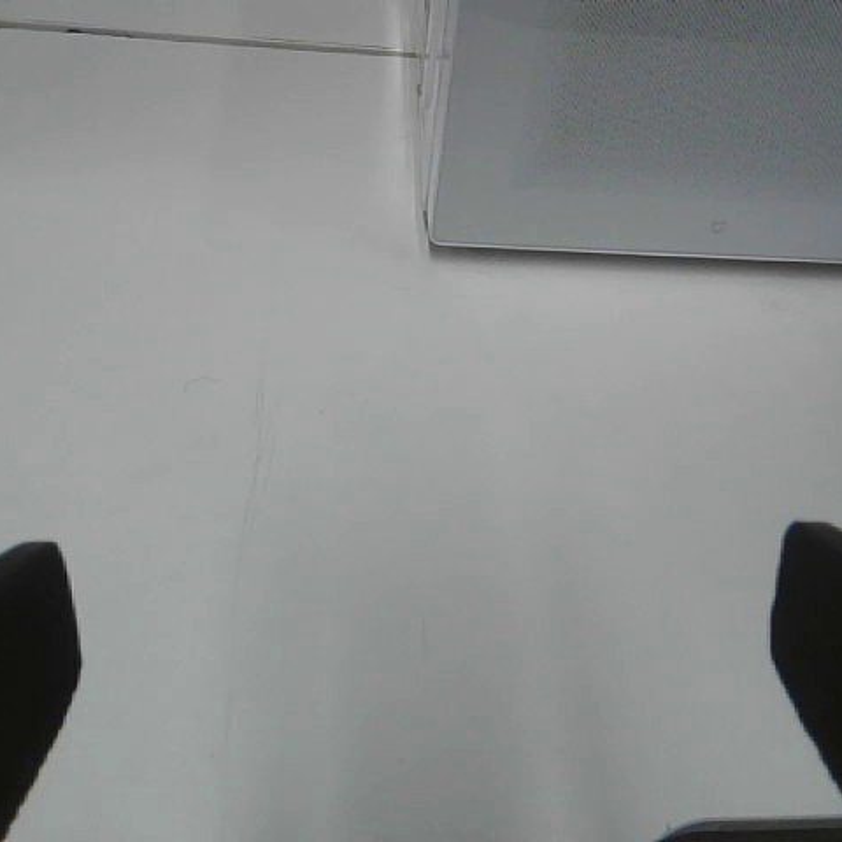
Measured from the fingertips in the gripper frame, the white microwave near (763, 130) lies 7.3 inches to the right, 1.3 inches up and 15.4 inches forward.
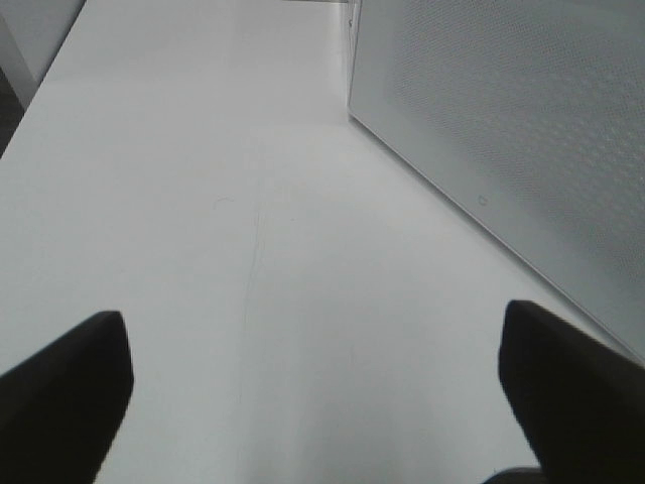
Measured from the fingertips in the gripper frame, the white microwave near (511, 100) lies 5.4 inches to the right, 1.0 inches up and 10.1 inches forward.
